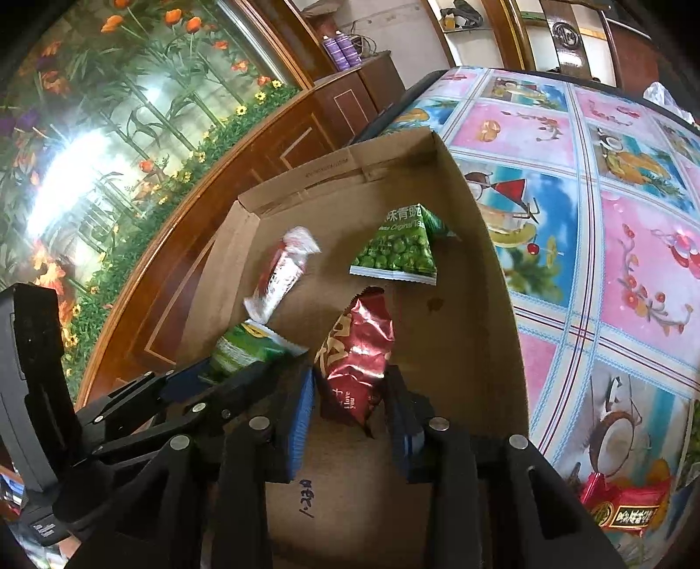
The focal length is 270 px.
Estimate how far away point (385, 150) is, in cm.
19.8
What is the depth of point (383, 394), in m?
0.109
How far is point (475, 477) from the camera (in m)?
0.052
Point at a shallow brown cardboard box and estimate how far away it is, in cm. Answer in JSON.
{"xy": [458, 348], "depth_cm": 12.4}
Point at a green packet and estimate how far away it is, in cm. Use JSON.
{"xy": [399, 254], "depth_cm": 14.0}
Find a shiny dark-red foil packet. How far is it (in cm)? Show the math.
Pixel: (351, 360)
Edges: (339, 421), (368, 287)
Size in pixels = sqrt((368 - 339)^2 + (421 - 287)^2) = 137 px
Physical size: about 6.1 cm
Depth = focal length * physical size / size in pixels = 270 * 6.1 / 137 = 12.0 cm
